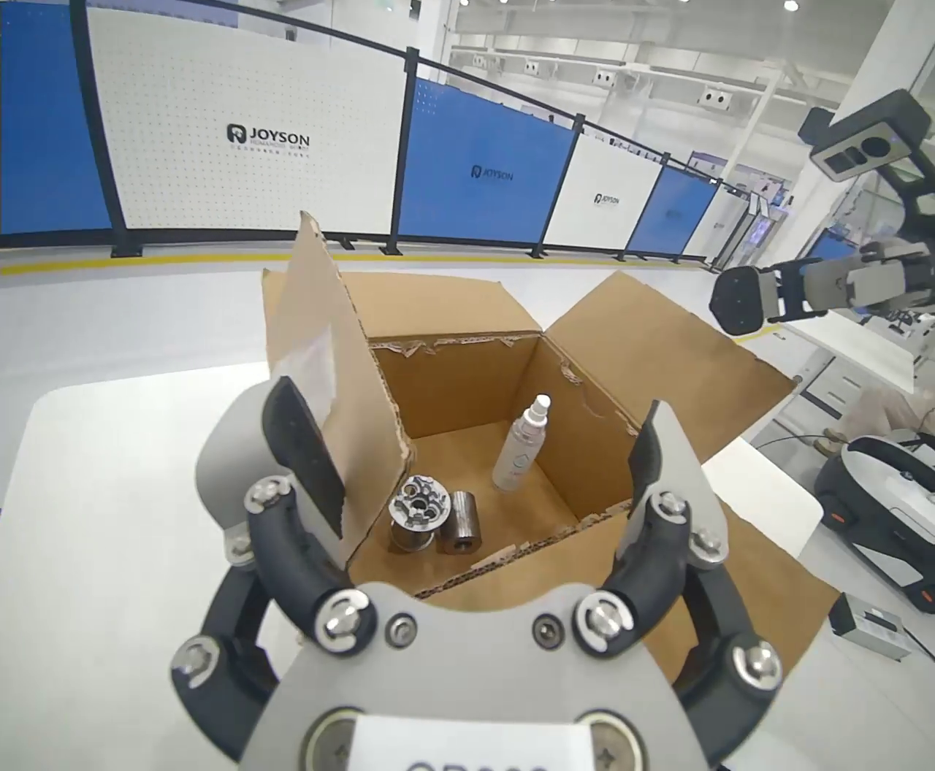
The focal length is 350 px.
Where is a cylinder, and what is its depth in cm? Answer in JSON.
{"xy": [459, 523], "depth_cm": 34.2}
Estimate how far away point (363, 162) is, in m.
2.066
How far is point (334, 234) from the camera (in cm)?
224.0
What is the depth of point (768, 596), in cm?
20.2
